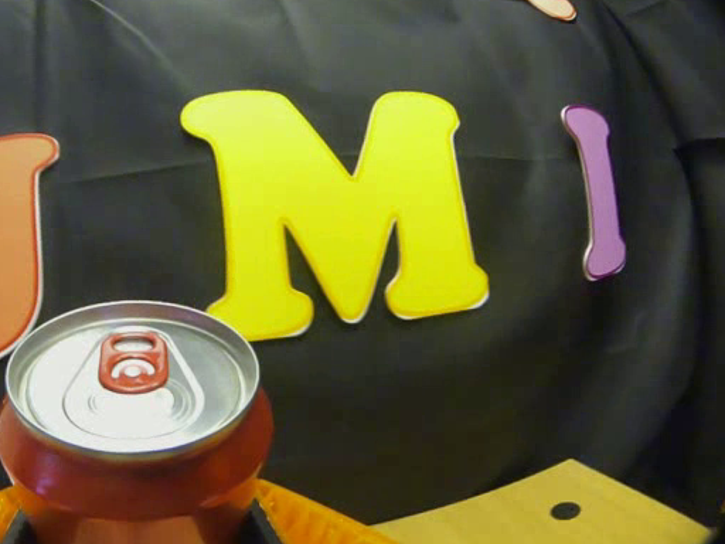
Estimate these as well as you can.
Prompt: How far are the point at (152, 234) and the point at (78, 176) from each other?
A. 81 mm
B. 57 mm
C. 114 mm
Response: C. 114 mm

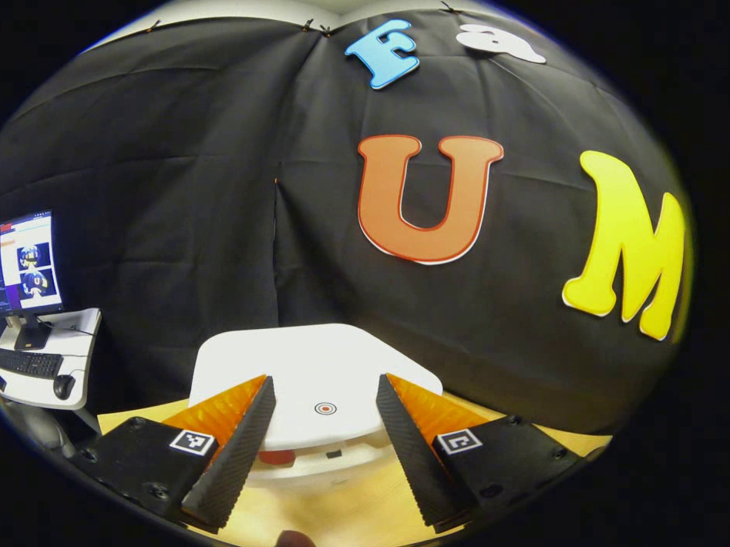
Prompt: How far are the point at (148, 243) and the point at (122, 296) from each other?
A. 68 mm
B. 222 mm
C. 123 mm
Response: B. 222 mm

